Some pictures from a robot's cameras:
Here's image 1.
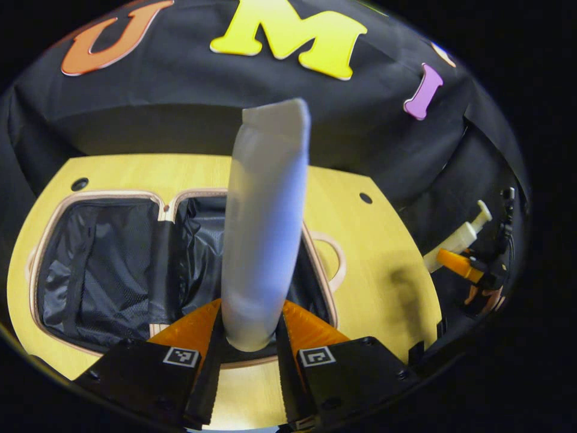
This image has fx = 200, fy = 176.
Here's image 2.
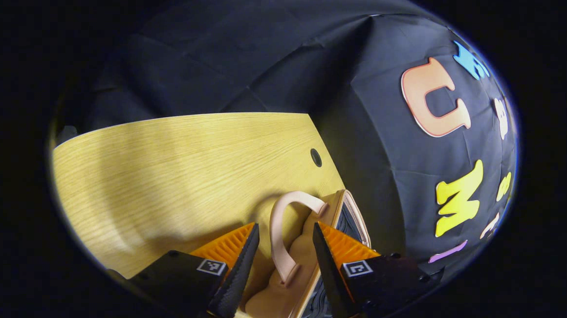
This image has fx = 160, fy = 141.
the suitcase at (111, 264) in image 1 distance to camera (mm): 159
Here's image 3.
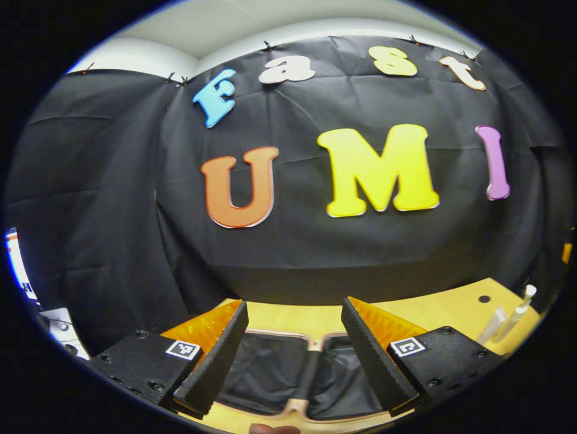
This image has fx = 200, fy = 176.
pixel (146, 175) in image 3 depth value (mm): 619
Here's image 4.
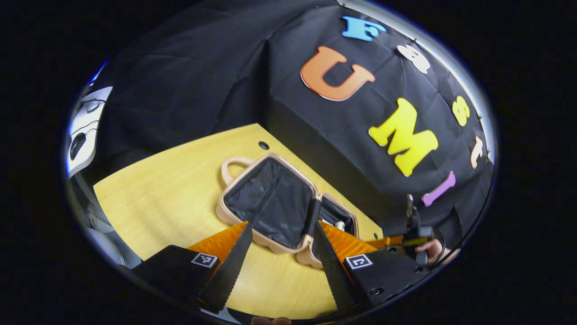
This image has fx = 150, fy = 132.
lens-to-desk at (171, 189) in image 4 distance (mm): 212
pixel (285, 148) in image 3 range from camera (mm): 554
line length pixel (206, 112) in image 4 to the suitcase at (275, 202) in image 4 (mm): 591
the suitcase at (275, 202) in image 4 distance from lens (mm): 329
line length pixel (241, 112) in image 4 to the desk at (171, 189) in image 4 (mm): 580
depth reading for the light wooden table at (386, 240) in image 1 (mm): 487
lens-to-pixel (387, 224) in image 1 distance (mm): 542
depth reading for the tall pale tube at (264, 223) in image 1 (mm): 73
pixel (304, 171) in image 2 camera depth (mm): 289
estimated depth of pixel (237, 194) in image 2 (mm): 144
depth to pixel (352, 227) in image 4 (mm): 455
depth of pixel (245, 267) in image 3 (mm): 612
